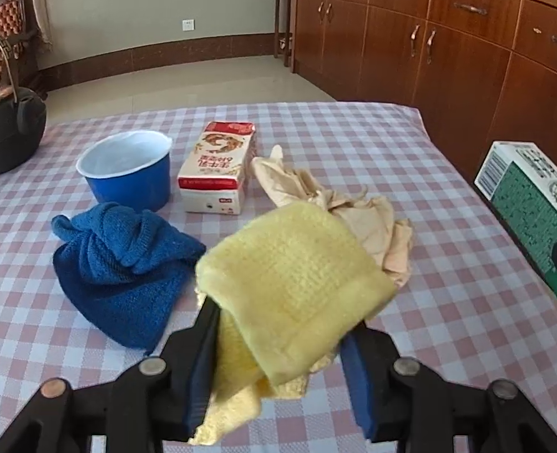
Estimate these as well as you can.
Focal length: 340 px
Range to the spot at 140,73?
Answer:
215.9 cm
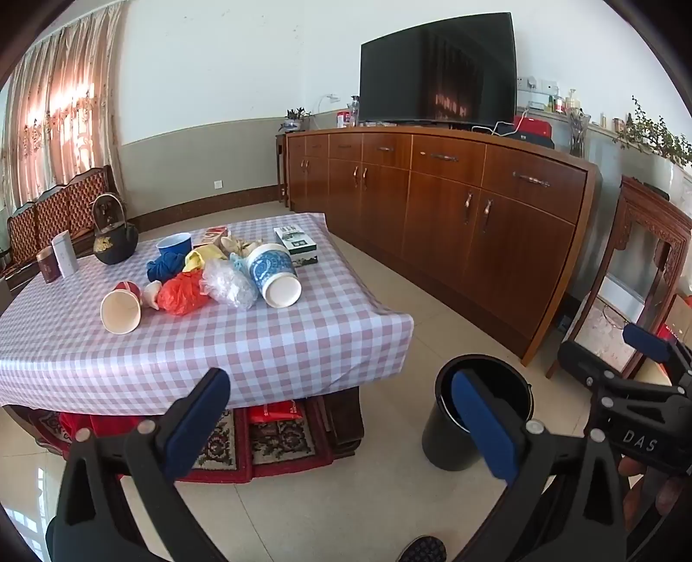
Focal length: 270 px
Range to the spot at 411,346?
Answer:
93.9 cm
